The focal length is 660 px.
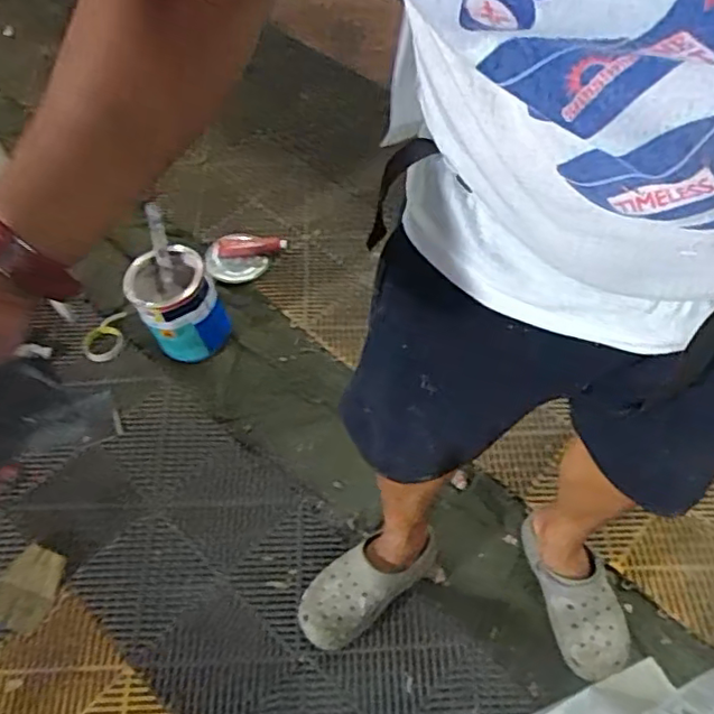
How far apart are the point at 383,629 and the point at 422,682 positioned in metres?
0.104

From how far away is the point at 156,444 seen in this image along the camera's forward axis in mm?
1357

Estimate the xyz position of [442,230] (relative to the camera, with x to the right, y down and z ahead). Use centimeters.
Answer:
(6.9, -10.3, 53.9)

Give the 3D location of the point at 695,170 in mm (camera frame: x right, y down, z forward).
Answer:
(154, -85, 303)

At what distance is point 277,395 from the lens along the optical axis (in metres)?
1.443

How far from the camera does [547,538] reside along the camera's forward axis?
116.7 cm

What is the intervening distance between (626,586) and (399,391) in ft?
2.544

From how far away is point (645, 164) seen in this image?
309mm

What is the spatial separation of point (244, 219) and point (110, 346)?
1.654 ft

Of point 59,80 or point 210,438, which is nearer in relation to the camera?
point 59,80

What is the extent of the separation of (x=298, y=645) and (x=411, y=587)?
221mm

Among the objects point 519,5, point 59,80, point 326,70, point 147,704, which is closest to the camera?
point 519,5

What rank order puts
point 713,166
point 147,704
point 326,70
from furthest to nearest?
1. point 326,70
2. point 147,704
3. point 713,166

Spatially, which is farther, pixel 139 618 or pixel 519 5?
pixel 139 618

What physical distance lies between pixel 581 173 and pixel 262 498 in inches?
42.70

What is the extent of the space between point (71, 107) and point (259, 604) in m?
1.003

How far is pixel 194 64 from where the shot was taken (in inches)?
15.36

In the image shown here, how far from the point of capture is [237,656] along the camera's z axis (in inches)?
44.73

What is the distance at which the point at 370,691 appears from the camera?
3.603 feet

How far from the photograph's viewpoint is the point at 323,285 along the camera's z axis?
160.0cm

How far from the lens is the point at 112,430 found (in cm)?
139.4

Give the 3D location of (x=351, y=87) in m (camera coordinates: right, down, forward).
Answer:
(-0.018, -0.833, 2.038)

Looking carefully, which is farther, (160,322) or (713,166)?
(160,322)
